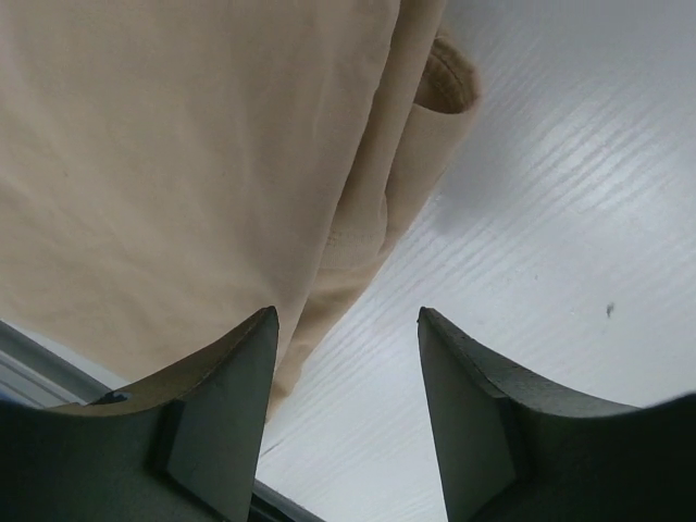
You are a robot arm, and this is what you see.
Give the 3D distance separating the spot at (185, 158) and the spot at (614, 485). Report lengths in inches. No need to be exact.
Roughly 6 in.
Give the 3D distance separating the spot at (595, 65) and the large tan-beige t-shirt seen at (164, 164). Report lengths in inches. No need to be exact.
Roughly 6 in.
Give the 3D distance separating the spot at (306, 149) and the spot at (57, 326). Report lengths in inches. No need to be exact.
Roughly 7 in.
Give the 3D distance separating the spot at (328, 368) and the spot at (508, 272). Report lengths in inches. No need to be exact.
Roughly 4 in.
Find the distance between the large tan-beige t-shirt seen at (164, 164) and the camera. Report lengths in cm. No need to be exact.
Roughly 15 cm.
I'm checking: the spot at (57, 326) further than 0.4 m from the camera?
Nope.
